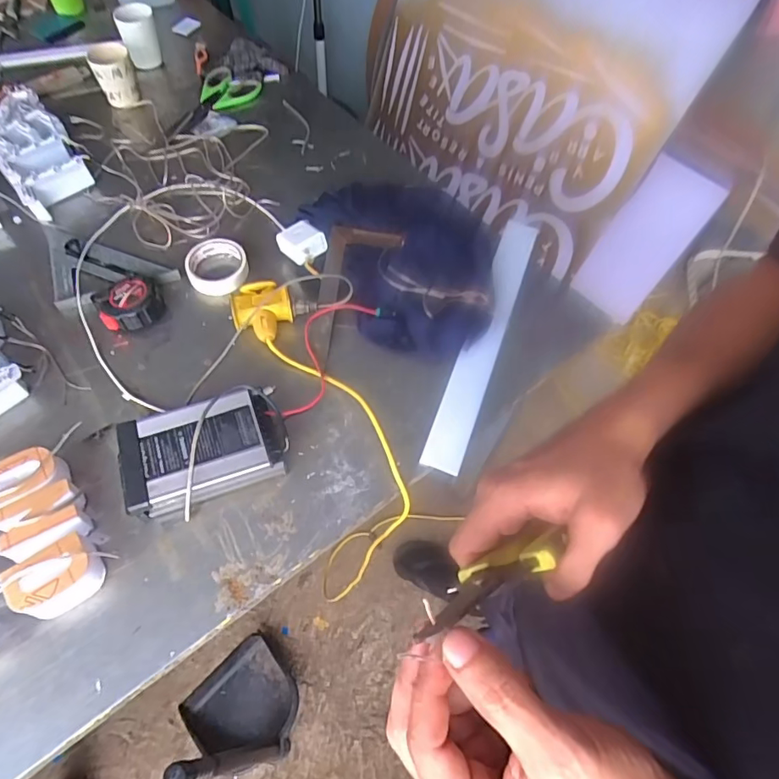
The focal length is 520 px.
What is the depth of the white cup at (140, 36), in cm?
111.8
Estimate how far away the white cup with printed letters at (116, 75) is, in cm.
102.2
